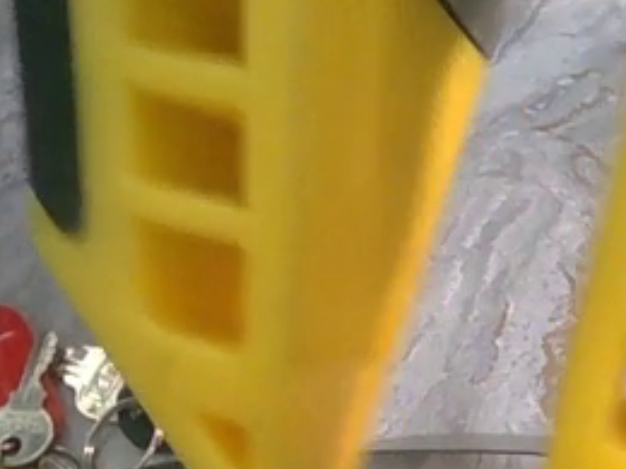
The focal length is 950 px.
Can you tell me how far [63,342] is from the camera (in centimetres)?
26.1

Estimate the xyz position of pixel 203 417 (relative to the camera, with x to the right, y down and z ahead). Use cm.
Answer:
(-1.0, 1.6, 8.4)

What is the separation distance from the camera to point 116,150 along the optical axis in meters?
0.078

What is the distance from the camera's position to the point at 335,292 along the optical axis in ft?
0.281

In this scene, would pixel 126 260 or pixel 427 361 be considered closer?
pixel 126 260

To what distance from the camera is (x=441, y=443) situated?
0.233 m

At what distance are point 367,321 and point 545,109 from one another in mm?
238

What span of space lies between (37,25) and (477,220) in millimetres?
218

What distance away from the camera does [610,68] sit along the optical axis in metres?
0.330

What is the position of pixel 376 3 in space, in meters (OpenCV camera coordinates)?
(0.006, -0.019, 0.082)

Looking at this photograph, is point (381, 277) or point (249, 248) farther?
point (381, 277)

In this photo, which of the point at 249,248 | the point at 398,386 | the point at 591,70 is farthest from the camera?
the point at 591,70

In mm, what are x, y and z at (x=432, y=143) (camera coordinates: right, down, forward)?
(13, -10, 106)

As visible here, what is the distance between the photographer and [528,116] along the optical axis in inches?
12.36

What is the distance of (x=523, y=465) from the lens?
22.7 centimetres

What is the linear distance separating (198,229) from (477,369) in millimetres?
182

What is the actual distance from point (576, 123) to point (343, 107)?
0.248 m

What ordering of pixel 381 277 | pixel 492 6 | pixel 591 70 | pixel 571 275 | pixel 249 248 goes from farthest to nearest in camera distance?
pixel 591 70 > pixel 571 275 > pixel 492 6 > pixel 381 277 > pixel 249 248

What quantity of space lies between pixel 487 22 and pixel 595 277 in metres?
0.061

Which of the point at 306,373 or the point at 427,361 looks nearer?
the point at 306,373

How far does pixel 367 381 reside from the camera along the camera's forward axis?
99 mm

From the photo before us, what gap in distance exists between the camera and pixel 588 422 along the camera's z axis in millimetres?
68
